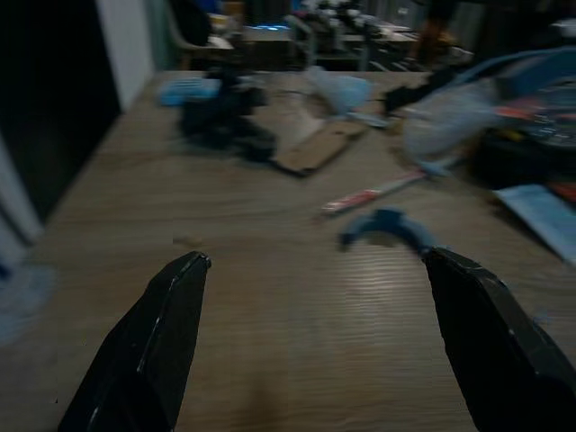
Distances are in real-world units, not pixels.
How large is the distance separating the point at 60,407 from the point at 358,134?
0.384 metres

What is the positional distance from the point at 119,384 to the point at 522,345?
7.2 cm

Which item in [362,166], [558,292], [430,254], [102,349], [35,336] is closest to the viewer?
[102,349]

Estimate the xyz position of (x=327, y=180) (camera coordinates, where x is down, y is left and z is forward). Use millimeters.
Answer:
(-33, -35, 357)

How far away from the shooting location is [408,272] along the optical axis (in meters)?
0.251

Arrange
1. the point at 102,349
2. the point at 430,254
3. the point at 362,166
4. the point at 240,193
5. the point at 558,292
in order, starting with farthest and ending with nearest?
the point at 362,166 → the point at 240,193 → the point at 558,292 → the point at 430,254 → the point at 102,349

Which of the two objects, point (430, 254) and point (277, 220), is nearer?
point (430, 254)

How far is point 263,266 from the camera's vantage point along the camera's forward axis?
251 mm

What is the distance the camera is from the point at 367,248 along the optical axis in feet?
0.887

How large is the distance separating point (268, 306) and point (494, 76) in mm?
385

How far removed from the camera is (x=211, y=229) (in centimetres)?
28.5

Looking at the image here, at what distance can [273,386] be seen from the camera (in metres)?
0.182

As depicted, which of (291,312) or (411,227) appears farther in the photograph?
(411,227)

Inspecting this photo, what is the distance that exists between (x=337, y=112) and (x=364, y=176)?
0.587 ft

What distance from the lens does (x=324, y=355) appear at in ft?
0.645

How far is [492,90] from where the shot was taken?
0.410m

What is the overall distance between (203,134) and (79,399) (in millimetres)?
380

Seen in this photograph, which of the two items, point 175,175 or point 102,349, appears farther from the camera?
point 175,175

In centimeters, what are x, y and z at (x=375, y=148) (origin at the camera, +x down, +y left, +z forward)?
(-7.4, -9.6, 42.0)

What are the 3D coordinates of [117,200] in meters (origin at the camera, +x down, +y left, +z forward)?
(-0.012, 0.148, 0.317)

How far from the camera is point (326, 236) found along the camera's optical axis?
0.282 m

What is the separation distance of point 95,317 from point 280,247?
4.87 inches

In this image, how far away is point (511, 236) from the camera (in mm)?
289
